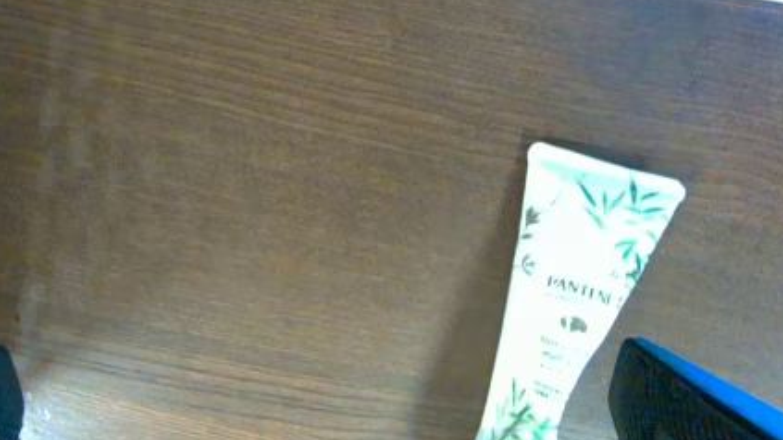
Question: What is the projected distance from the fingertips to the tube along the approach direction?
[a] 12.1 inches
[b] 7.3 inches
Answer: b

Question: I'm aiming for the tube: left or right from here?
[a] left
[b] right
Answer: b

